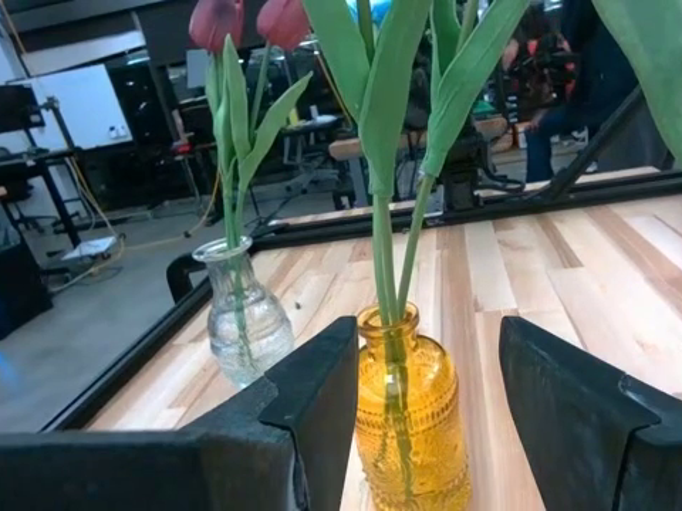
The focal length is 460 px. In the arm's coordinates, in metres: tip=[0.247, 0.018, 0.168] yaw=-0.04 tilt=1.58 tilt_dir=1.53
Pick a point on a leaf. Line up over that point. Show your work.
Leaf: pixel (333, 23)
Where the gripper would land: below the picture
Error right in the picture ≈ -0.013 m
Error up in the picture ≈ 0.062 m
Picture right, in the arm's axes = (cos(yaw), sin(yaw)) = (cos(-0.04), sin(-0.04)) = (0.999, -0.040)
Picture up, in the arm's axes = (-sin(yaw), cos(yaw)) = (0.040, 0.999)
Move = error right × picture right + error up × picture up = -0.013 × (0.999, -0.040) + 0.062 × (0.040, 0.999) = (-0.011, 0.062) m
Goal = tip + move = (0.247, 0.018) + (-0.011, 0.062) = (0.236, 0.080) m
Distance to move = √((-0.011)² + 0.062²) = 0.063 m
Already lined up (within 0.02 m)? 0.063 ≥ 0.02, so no
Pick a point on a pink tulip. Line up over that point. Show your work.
Pink tulip: pixel (209, 26)
Where the gripper would land: below the picture
Error right in the picture ≈ -0.123 m
Error up in the picture ≈ 0.279 m
Picture right, in the arm's axes = (cos(yaw), sin(yaw)) = (cos(-0.04), sin(-0.04)) = (0.999, -0.040)
Picture up, in the arm's axes = (-sin(yaw), cos(yaw)) = (0.040, 0.999)
Move = error right × picture right + error up × picture up = -0.123 × (0.999, -0.040) + 0.279 × (0.040, 0.999) = (-0.112, 0.284) m
Goal = tip + move = (0.247, 0.018) + (-0.112, 0.284) = (0.135, 0.302) m
Distance to move = √((-0.112)² + 0.284²) = 0.305 m
Already lined up (within 0.02 m)? 0.305 ≥ 0.02, so no
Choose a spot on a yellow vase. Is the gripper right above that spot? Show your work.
Yellow vase: pixel (408, 419)
Where the gripper would land: below the picture
Error right in the picture ≈ -0.015 m
Error up in the picture ≈ 0.095 m
Picture right, in the arm's axes = (cos(yaw), sin(yaw)) = (cos(-0.04), sin(-0.04)) = (0.999, -0.040)
Picture up, in the arm's axes = (-sin(yaw), cos(yaw)) = (0.040, 0.999)
Move = error right × picture right + error up × picture up = -0.015 × (0.999, -0.040) + 0.095 × (0.040, 0.999) = (-0.011, 0.096) m
Goal = tip + move = (0.247, 0.018) + (-0.011, 0.096) = (0.236, 0.114) m
Distance to move = √((-0.011)² + 0.096²) = 0.097 m
Lined up (within 0.02 m)? 0.097 ≥ 0.02, so no
